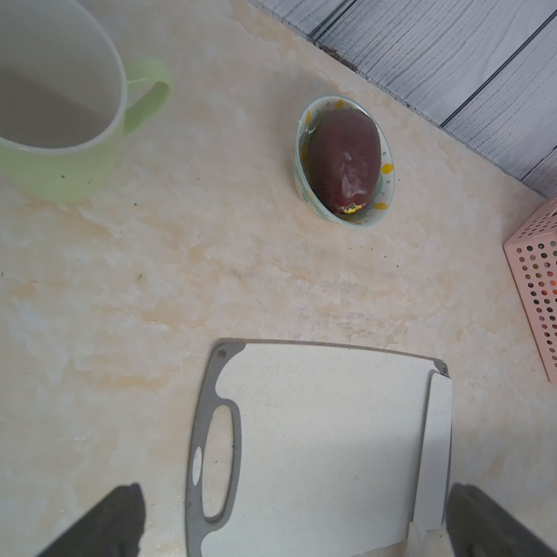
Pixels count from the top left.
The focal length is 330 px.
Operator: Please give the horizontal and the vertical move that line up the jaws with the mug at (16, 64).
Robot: 14.9 cm to the left and 11.8 cm up, roughly.
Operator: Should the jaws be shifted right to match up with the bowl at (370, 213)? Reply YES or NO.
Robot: YES
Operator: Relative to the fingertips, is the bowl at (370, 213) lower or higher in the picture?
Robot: In the picture, the bowl at (370, 213) appears higher than the fingertips.
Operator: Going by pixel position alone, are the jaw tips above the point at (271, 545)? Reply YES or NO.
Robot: YES.
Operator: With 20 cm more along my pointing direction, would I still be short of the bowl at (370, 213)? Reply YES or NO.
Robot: YES
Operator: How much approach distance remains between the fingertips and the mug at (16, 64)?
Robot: About 15.8 cm.
